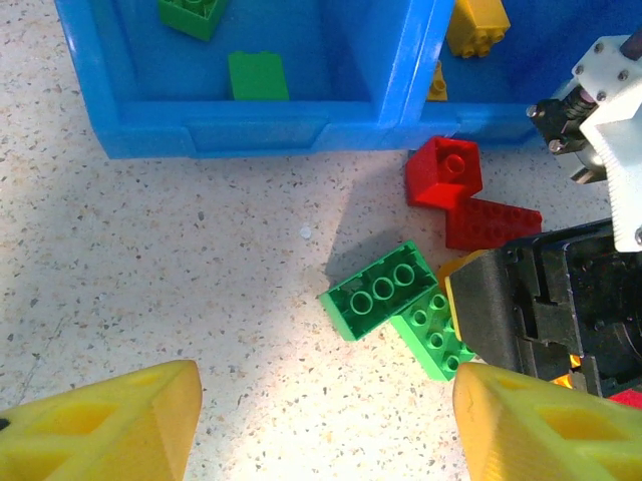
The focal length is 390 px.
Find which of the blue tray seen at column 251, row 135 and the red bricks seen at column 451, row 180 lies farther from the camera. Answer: the red bricks
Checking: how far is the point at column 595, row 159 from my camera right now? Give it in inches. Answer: 6.2 in
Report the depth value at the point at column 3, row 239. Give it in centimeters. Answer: 20.3 cm
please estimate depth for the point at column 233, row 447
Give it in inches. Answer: 8.1 in
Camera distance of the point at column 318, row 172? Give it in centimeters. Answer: 25.8 cm
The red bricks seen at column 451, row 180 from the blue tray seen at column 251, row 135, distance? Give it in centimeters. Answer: 12.3 cm
